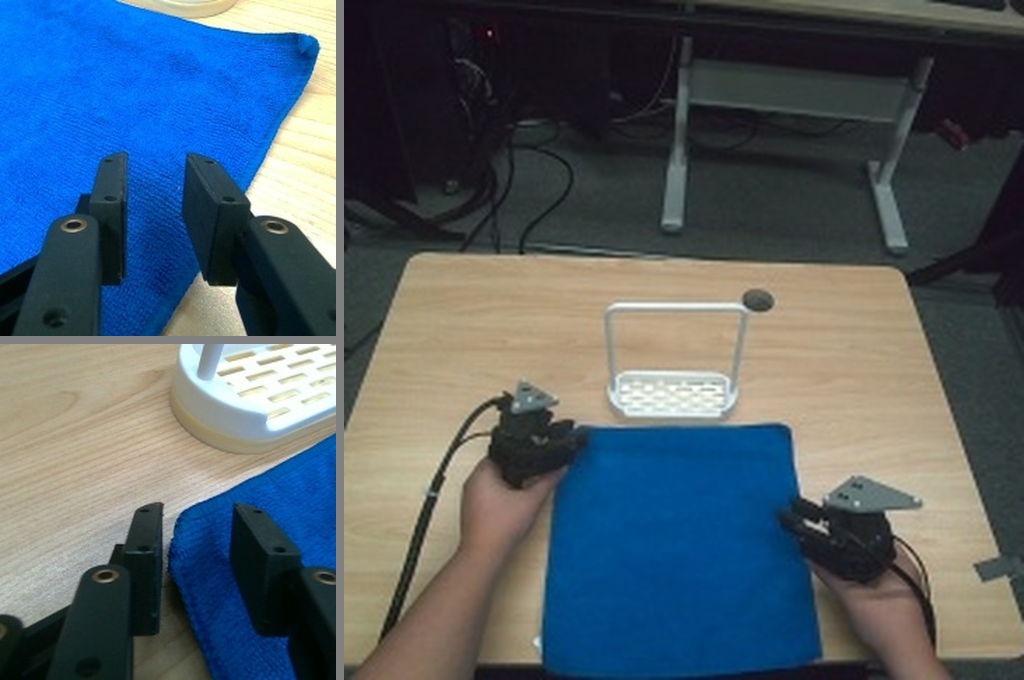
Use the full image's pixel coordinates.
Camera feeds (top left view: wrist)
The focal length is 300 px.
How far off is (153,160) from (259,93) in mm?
72

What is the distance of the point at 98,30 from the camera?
0.201 m

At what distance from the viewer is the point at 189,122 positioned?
0.158m

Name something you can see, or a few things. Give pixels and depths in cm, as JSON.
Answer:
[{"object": "cloth", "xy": [8, 105], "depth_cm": 16.4}]

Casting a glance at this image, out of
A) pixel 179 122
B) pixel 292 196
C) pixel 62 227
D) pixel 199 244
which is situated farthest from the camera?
pixel 179 122

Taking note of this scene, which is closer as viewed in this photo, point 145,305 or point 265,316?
point 265,316

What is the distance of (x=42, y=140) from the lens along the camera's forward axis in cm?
15.1

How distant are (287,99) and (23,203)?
13.9 centimetres

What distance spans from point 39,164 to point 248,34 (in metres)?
0.147

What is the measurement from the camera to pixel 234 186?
85 mm

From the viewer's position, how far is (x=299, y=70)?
176mm

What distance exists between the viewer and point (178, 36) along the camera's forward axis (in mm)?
196

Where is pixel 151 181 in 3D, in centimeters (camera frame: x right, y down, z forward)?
(-0.7, 0.6, 12.9)

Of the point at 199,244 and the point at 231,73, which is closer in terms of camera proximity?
the point at 199,244

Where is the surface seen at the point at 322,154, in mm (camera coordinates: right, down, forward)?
(71, -6, 150)

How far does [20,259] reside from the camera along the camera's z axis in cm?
10.4

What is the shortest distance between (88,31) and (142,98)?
0.074 meters

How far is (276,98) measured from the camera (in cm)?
16.7
